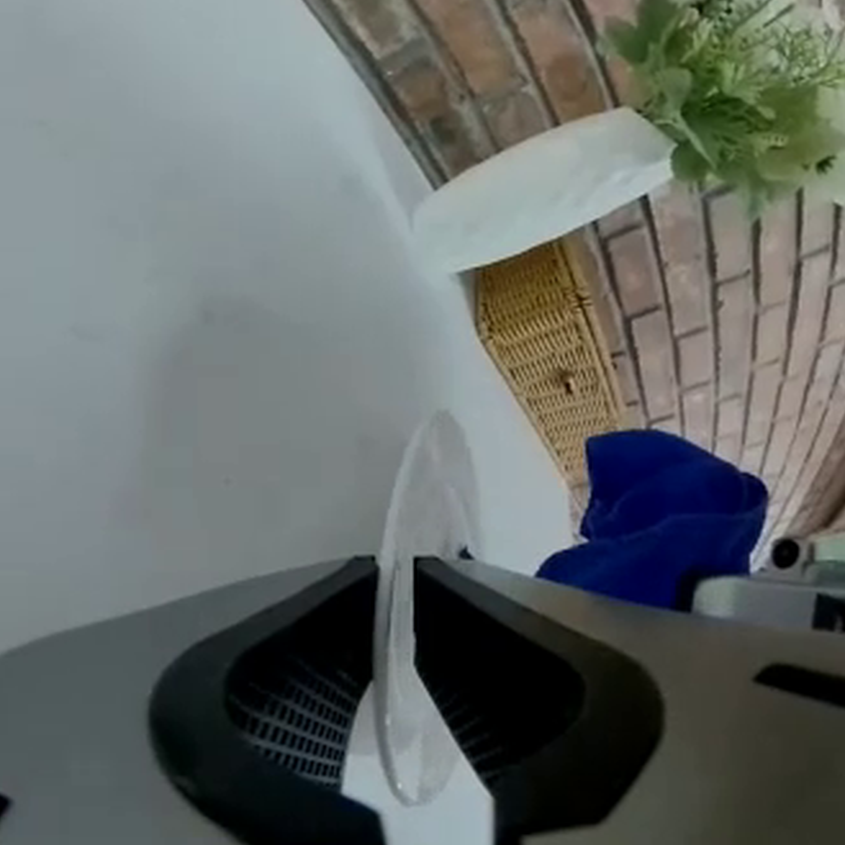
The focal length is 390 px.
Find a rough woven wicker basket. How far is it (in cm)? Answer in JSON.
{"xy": [538, 324], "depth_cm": 31.4}
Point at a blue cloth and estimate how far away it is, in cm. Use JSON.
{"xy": [651, 512], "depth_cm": 12.6}
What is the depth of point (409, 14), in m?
0.249
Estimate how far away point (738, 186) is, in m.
0.179
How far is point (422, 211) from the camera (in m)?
0.272
